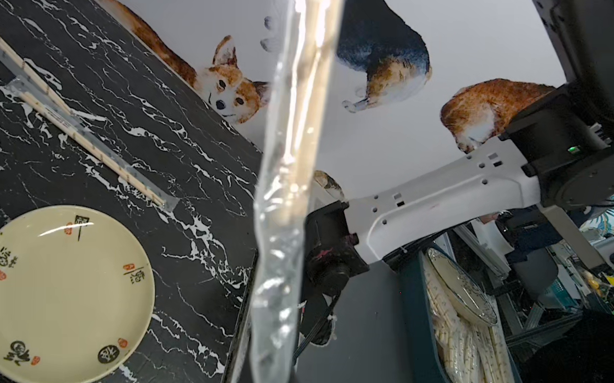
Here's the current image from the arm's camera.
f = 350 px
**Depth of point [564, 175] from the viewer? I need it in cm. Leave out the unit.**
35.0

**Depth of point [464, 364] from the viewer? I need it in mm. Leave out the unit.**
665

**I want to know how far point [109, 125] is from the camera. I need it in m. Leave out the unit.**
0.430

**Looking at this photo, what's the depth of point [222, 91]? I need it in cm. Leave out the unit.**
68.1

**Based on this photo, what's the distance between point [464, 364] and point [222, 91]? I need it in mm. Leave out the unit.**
641

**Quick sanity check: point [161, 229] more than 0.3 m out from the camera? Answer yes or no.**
yes

